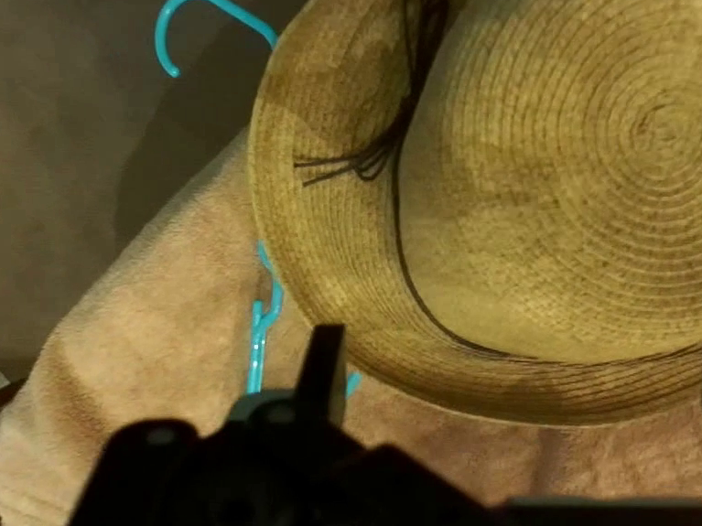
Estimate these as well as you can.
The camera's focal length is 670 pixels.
Operator: I want to know how far point [152, 121] is from the camera. Answer in feet. Answer in JSON.
Robot: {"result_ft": 4.4}
Operator: Relative to the camera, is point [695, 370] farther off than point [2, 70]? Answer in JSON.
Robot: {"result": false}
Operator: Find the depth of point [93, 343]. Answer in feet. Answer in JSON.
Robot: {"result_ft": 1.6}
Operator: Tell me the distance from the camera to point [71, 41]. Answer in feet. Answer in JSON.
Robot: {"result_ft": 4.5}
Operator: Which one's further back, point [181, 61] or point [25, 189]? Answer in JSON.
Robot: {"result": "point [25, 189]"}
Operator: Give me the direct distance from point [152, 121] to point [181, 61]. Answer in feet. Answer in JSON.
Robot: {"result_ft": 0.4}
Operator: Give me the direct distance from point [2, 70] to point [695, 370]. Answer in feet. Answer in JSON.
Robot: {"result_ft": 5.0}
Operator: If you measured straight from point [93, 343] to point [25, 189] with a ruler, what would you get in feet? Answer in JSON.
Robot: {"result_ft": 3.8}
